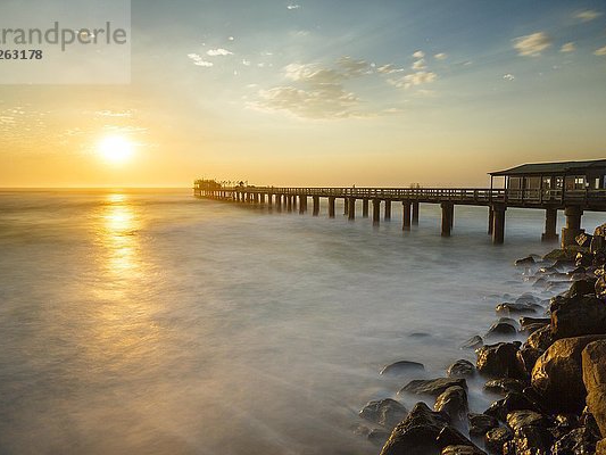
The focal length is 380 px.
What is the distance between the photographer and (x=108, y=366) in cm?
822

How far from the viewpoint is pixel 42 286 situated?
15960 millimetres

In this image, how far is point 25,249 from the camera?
1018 inches

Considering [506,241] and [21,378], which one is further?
[506,241]

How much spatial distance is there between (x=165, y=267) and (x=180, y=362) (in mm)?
12820

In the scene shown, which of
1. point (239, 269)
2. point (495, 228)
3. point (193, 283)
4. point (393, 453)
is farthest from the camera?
point (495, 228)

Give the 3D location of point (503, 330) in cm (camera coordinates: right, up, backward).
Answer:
(478, -246, -901)

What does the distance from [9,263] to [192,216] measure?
115ft

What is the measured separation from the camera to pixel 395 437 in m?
4.69

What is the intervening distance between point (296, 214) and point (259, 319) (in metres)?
43.9

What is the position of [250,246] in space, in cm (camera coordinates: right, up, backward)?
(-385, -139, -2753)

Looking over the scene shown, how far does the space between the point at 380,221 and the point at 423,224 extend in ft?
16.2

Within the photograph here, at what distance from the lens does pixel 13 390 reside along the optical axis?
715cm

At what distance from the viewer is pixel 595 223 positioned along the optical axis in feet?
155

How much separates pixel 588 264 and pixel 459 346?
9.74 m

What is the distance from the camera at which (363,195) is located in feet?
125

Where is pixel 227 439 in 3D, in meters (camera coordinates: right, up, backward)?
(-1.13, -3.18, -5.62)

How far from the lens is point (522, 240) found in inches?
1051

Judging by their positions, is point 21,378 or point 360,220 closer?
point 21,378

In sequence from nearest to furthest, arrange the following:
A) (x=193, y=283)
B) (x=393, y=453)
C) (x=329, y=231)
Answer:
(x=393, y=453)
(x=193, y=283)
(x=329, y=231)

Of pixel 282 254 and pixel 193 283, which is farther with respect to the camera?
pixel 282 254

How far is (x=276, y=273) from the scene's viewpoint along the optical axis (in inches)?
730

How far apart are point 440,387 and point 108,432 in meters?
5.32
